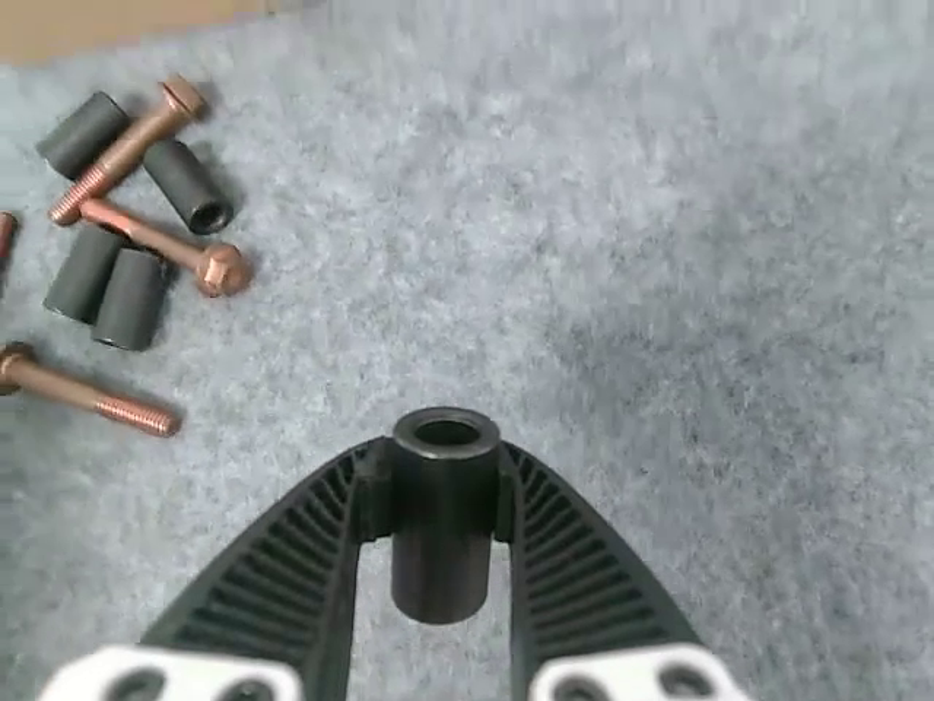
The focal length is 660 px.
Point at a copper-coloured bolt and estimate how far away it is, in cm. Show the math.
Location: (183, 102)
Endpoints: (49, 210), (193, 87)
Span in the image = sqrt((193 - 49)^2 + (210 - 87)^2) = 189 px
Physical span: about 7.4 cm
Depth = focal length * physical span / span in the image = 660 * 7.4 / 189 = 25.8 cm
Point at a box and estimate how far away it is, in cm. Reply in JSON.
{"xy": [40, 29], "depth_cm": 26.2}
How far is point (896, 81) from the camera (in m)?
0.234
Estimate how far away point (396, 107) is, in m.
0.256
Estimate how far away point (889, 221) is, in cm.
22.3
